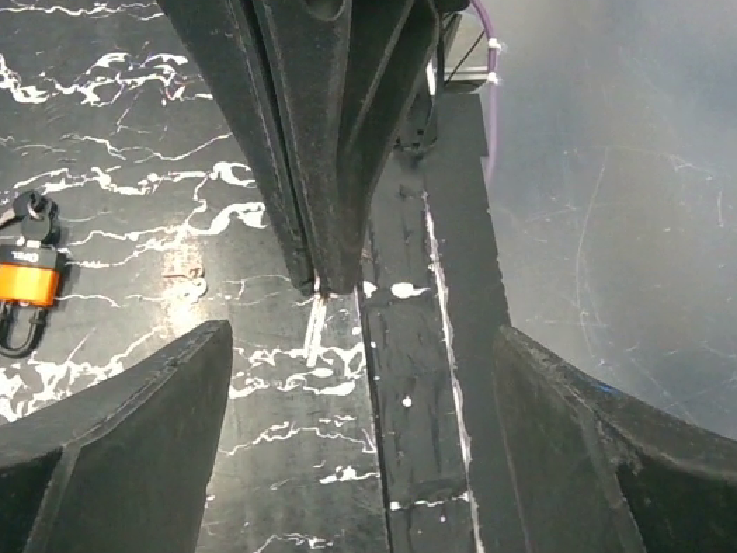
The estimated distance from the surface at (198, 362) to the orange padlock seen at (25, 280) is 40 centimetres.
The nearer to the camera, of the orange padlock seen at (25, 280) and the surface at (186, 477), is the surface at (186, 477).
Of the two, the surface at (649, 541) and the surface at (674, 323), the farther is the surface at (674, 323).
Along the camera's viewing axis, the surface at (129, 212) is 50 centimetres out.
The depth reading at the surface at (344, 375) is 48 centimetres.
